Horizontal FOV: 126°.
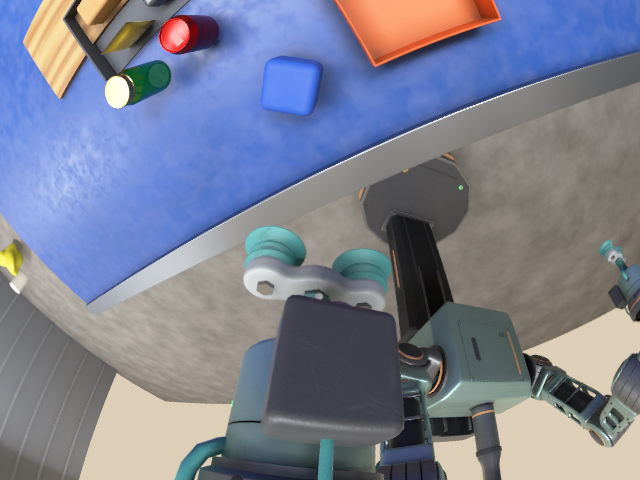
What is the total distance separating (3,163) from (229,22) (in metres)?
0.989

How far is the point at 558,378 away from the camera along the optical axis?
52.7 centimetres

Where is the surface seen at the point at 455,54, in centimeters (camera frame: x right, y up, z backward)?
(22.9, 31.4, -38.4)

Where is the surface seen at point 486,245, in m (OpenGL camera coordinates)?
(1.146, -0.038, -1.773)

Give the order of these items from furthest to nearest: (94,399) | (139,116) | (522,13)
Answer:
1. (94,399)
2. (139,116)
3. (522,13)

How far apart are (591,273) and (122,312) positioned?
5.017 meters

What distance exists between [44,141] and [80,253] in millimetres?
443

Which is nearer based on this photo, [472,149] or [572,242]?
[472,149]

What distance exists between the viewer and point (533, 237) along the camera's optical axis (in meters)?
1.688

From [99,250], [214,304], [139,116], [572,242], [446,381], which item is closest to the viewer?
[139,116]

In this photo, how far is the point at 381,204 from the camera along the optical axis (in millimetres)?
1349

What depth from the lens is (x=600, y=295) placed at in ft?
6.767

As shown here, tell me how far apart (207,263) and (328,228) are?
0.990 meters

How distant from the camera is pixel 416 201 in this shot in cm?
132.0

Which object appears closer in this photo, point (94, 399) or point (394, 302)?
point (394, 302)

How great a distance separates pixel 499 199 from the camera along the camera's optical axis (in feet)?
5.037

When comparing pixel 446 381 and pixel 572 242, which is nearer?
pixel 446 381

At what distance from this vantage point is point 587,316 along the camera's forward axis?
2.305 metres

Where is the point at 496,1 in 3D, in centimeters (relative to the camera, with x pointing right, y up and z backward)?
(29.6, 40.1, -30.4)

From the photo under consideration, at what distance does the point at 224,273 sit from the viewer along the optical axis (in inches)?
84.56

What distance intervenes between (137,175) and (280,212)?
36.5 centimetres

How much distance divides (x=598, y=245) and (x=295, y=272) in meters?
2.828

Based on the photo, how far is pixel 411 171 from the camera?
1.223 metres
